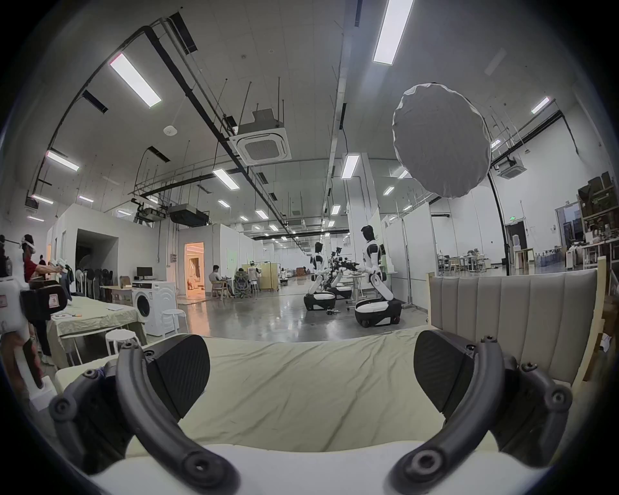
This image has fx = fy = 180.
> Which of the two, pixel 434,302 or pixel 378,172, is further from the camera?
1. pixel 378,172
2. pixel 434,302
1. pixel 378,172
> Which one is less deep in the scene, pixel 374,266 or pixel 243,314?
1. pixel 243,314
2. pixel 374,266
2. pixel 374,266
> Less than 7.4 feet from the camera: is that where pixel 273,318 is?
1. No
2. Yes
1. No
> Depth of pixel 370,344 from the viewer?
1. 1.9 feet
2. 3.2 feet
3. 5.3 feet
2. 3.2 feet
> Tell me the distance between the camera and pixel 328,344.
1. 1.9 feet
2. 3.4 feet
2. 3.4 feet
> Measure how far pixel 378,172 and pixel 328,344 are from each other.
1. 56.9 feet
2. 11.8 feet
3. 25.9 feet
3. 25.9 feet
